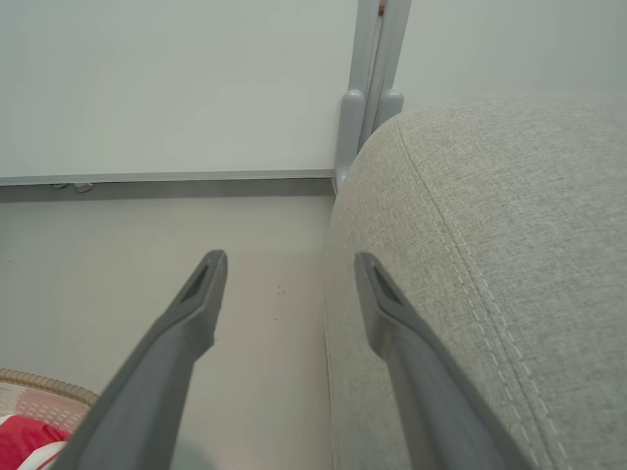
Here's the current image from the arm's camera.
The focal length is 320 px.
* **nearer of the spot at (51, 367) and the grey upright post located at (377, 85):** the spot at (51, 367)
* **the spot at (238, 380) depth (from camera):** 42 centimetres
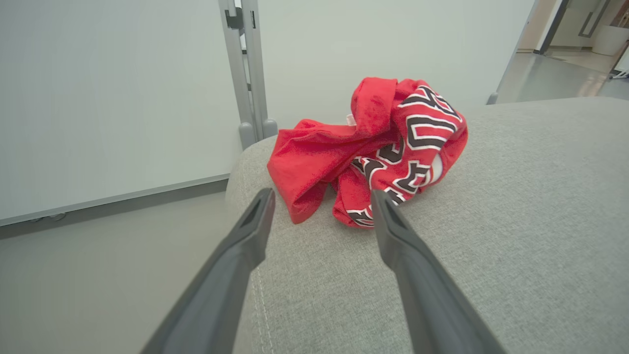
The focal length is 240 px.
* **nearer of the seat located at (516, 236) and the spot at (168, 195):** the seat located at (516, 236)
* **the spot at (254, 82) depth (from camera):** 63 centimetres
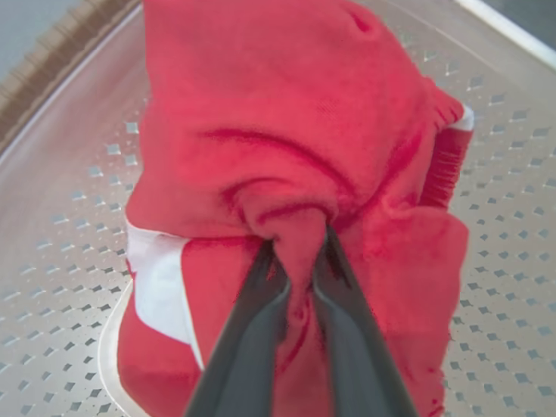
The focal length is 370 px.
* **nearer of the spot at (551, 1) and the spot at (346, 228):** the spot at (346, 228)
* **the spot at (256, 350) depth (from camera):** 6 centimetres
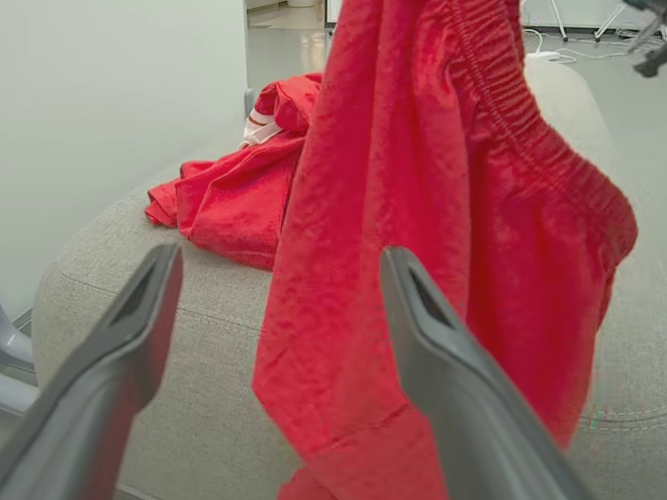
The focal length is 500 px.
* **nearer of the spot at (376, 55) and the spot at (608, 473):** the spot at (376, 55)
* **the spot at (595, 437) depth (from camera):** 31 centimetres
